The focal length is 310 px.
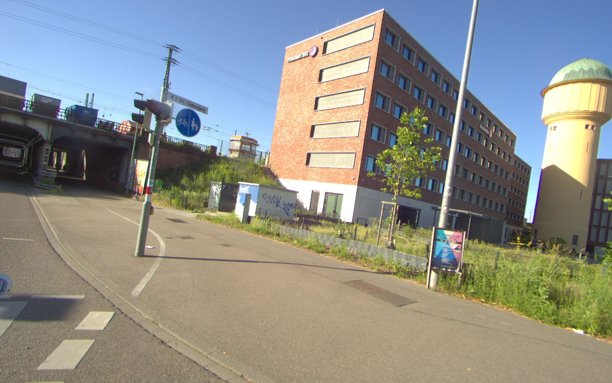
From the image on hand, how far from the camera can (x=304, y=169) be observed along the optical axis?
35.1 metres

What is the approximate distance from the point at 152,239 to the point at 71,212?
6.75m

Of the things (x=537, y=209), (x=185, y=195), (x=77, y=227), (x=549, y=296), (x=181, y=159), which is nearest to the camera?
(x=549, y=296)

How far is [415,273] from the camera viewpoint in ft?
26.0

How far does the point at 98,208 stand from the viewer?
48.7 ft

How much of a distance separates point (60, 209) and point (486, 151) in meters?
55.1

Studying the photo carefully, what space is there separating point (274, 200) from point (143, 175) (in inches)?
548

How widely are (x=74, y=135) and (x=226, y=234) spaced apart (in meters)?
25.6

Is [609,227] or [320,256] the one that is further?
[609,227]

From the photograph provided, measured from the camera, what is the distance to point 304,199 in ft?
113

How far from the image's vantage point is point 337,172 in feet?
103

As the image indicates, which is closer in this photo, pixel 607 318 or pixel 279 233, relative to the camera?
pixel 607 318

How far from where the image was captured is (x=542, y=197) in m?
64.4

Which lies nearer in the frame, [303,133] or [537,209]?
[303,133]

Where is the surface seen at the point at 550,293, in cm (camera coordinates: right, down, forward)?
(505, 187, 654)

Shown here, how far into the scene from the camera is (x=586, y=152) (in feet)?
198

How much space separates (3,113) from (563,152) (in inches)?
3269

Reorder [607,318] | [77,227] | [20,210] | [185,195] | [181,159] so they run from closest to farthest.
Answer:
[607,318] → [77,227] → [20,210] → [185,195] → [181,159]

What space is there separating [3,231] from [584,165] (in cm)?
8048

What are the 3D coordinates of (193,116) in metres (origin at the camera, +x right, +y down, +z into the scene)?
(-2.51, -1.77, 6.93)

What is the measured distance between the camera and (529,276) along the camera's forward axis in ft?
19.8

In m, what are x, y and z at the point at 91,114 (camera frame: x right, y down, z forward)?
(-20.26, -7.70, 29.48)

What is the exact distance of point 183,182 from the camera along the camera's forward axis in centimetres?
2809
